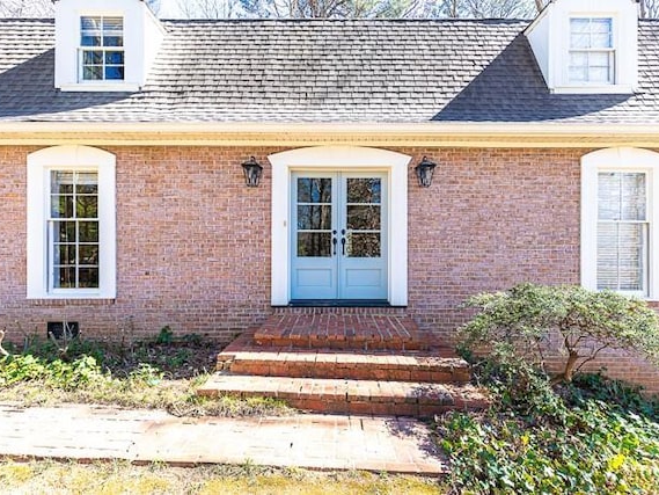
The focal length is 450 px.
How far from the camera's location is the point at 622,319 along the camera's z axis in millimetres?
4525

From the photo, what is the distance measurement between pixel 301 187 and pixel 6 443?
460cm

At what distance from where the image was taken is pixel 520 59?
738cm

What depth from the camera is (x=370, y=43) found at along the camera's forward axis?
304 inches

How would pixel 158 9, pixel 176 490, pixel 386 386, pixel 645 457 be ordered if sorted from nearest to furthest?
pixel 176 490
pixel 645 457
pixel 386 386
pixel 158 9

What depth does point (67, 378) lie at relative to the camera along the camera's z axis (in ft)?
16.0

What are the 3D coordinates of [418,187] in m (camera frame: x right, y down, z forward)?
(1.28, -0.86, 6.43)

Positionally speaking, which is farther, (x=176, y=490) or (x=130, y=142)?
(x=130, y=142)

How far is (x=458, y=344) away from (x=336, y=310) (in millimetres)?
1791

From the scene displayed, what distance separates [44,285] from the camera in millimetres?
6502

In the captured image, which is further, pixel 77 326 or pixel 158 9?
pixel 158 9

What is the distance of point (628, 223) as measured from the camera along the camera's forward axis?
6.41 m

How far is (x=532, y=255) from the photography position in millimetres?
6386

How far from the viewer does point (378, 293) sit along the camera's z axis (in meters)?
6.82

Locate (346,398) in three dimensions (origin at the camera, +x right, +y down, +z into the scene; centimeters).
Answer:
(16, 138, 413)

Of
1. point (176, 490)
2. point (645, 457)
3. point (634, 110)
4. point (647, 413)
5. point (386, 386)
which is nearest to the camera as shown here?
point (176, 490)

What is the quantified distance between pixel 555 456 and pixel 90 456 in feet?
11.4

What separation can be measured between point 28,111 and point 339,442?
624 centimetres

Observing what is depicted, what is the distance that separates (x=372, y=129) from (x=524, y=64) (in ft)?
10.4

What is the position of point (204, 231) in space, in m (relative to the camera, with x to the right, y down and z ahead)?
(-1.78, -0.23, 6.47)

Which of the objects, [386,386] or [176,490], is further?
[386,386]

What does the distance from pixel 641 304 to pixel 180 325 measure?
228 inches

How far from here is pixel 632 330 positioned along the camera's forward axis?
4.39 metres
